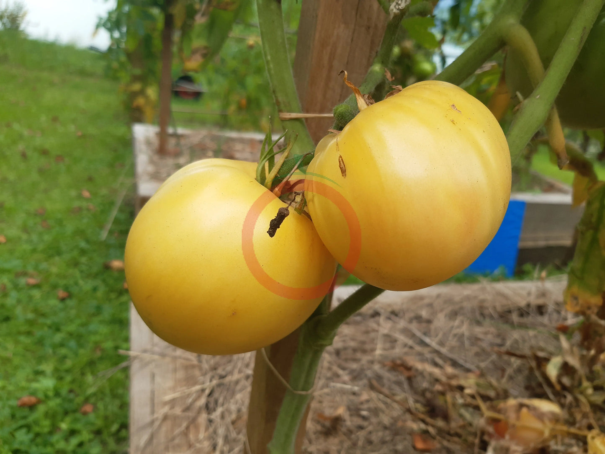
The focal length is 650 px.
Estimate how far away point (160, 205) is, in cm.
27.2
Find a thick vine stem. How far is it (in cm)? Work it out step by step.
Location: (535, 77)
Edges: (511, 20), (565, 163)
Apparent size = √((565 − 511)² + (163 − 20)²) = 153 px
Real size ≈ 6.9 cm
Depth = focal length × real size / apparent size = 650 × 6.9 / 153 = 29.3 cm
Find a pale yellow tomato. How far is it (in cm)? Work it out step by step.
Location: (222, 261)
Edges: (135, 219), (315, 306)
Apparent size = √((315 − 135)² + (306 − 219)²) = 200 px
Real size ≈ 8.2 cm
Depth = focal length × real size / apparent size = 650 × 8.2 / 200 = 26.6 cm
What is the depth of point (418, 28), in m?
0.328
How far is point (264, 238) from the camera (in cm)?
26.4
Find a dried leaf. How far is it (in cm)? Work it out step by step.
Location: (530, 421)
Edges: (498, 411), (558, 422)
Apparent size = √((558 − 498)² + (422 − 411)²) = 61 px
Real size ≈ 4.6 cm
Depth = focal length × real size / apparent size = 650 × 4.6 / 61 = 49.0 cm
